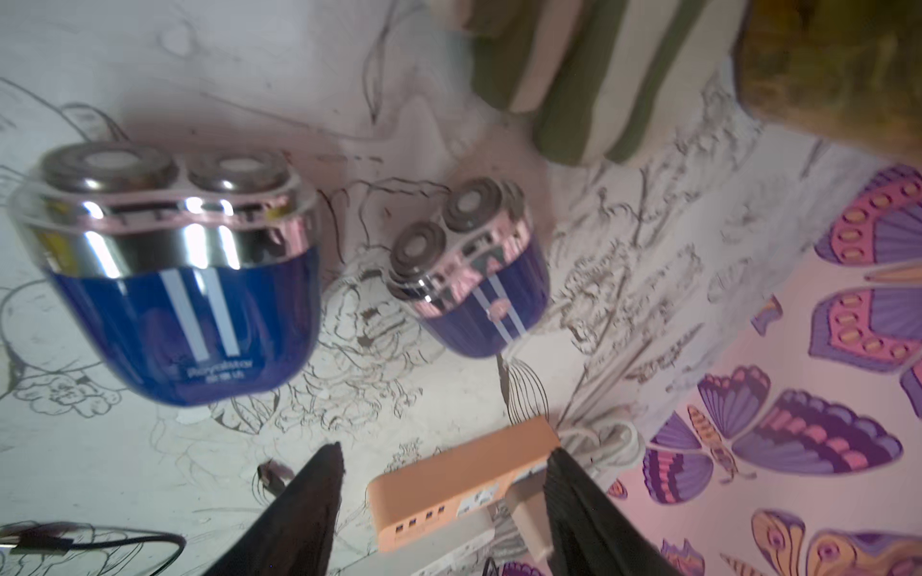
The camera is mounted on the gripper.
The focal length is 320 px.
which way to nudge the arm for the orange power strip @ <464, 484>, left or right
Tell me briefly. Hmm, right.
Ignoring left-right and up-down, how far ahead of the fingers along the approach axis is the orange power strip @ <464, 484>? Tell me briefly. Approximately 86 mm.
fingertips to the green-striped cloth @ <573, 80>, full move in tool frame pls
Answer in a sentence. Move the gripper 43 mm to the right, 96 mm up and 63 mm forward.
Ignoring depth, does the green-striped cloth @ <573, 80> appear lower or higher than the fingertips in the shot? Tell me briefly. In the shot, the green-striped cloth @ <573, 80> appears higher than the fingertips.
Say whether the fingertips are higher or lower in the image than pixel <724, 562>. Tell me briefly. The fingertips are higher in the image.
